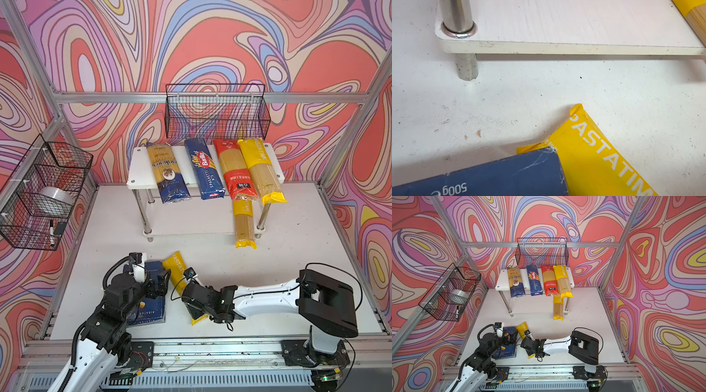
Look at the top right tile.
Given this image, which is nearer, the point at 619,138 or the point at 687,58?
the point at 619,138

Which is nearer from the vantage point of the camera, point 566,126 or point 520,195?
point 520,195

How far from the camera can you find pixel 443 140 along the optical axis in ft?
0.759

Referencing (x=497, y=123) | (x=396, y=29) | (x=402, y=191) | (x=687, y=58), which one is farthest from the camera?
(x=687, y=58)

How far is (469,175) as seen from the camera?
143mm

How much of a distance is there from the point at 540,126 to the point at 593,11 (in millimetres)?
170

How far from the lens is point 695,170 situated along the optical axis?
0.811 feet

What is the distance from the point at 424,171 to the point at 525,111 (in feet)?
0.360

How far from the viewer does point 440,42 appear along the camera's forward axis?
0.222 m

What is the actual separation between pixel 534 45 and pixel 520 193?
0.490 ft

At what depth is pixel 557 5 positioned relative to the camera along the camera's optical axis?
0.286 metres

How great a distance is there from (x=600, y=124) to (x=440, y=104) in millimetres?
187

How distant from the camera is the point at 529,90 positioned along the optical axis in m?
0.282

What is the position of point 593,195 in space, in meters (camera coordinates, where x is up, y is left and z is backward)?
(-0.085, -0.042, -0.188)

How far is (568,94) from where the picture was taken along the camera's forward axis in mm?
287

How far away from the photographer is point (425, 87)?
0.860 feet

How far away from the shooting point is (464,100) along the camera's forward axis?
0.260 m

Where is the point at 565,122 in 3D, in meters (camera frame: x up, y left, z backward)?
(-0.026, -0.020, -0.232)

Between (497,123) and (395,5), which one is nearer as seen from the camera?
(497,123)

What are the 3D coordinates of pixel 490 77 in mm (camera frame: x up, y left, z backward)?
(24, 71, -283)

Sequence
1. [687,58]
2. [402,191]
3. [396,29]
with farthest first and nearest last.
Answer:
1. [687,58]
2. [396,29]
3. [402,191]

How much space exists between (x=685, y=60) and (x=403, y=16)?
0.473 metres

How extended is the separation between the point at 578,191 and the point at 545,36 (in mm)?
161
